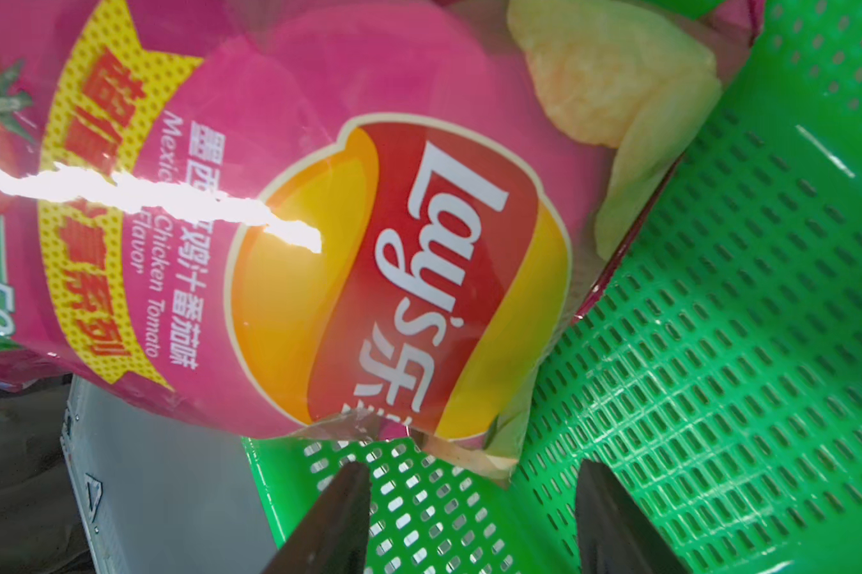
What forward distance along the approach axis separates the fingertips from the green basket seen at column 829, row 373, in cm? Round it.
5 cm
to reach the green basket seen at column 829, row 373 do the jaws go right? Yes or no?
yes
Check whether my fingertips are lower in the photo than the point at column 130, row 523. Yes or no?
no
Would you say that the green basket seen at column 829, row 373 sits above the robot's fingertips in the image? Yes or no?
yes
